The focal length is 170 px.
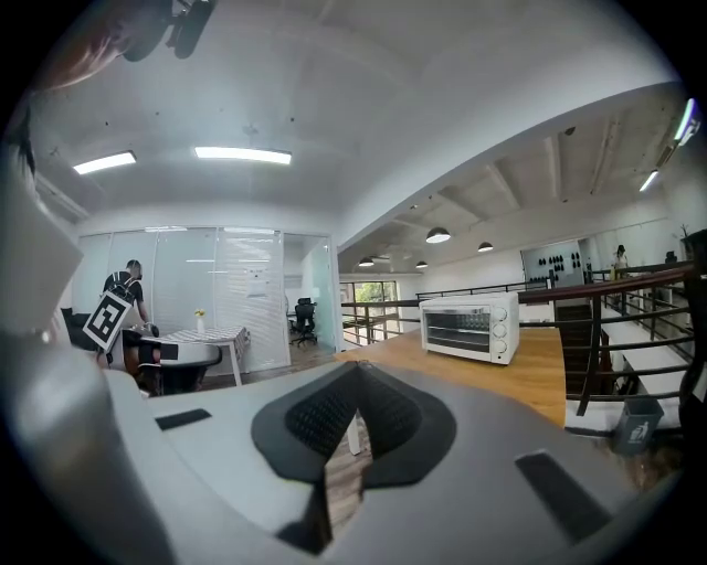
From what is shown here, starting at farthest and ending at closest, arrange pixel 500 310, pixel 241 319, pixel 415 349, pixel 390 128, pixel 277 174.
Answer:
pixel 277 174 > pixel 241 319 > pixel 390 128 > pixel 415 349 > pixel 500 310

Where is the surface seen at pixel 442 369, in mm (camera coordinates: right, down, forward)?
(350, 369, 605)

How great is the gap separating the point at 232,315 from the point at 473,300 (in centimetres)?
302.8

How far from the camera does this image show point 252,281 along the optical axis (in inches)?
98.90

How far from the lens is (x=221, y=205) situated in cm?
232.6

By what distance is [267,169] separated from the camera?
255.3 centimetres

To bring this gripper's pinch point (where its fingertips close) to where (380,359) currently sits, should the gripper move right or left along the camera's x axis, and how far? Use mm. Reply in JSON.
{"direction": "right", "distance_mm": 123}

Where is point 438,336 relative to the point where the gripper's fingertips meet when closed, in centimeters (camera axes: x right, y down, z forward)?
(39.9, 22.0, 64.8)

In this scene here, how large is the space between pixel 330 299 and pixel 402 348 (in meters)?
2.44

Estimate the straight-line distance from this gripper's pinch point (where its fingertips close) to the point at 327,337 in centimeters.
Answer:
356.5

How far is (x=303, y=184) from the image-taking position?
10.327ft

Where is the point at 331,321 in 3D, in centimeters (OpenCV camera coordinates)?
(-51.2, 81.4, 322.0)

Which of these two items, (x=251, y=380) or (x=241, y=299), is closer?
(x=251, y=380)

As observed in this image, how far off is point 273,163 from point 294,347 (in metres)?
3.92

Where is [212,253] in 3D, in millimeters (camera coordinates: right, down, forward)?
(-2370, -445, 2211)

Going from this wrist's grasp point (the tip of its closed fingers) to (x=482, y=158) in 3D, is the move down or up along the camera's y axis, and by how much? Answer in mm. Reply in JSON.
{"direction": "up", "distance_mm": 1108}

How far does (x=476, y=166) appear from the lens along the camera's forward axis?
1.15 meters

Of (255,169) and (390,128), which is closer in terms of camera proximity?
(390,128)

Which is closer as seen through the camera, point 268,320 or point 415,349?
point 415,349

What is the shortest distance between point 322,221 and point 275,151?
1.72 m

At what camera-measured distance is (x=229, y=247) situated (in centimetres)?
236.0

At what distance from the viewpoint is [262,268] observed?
2619 millimetres

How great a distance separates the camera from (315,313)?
12.923 feet

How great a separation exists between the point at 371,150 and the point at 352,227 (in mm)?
1348

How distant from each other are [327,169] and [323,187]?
0.52 meters

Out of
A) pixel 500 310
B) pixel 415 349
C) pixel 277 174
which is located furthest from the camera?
pixel 277 174

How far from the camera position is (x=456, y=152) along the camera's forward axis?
1.20 m
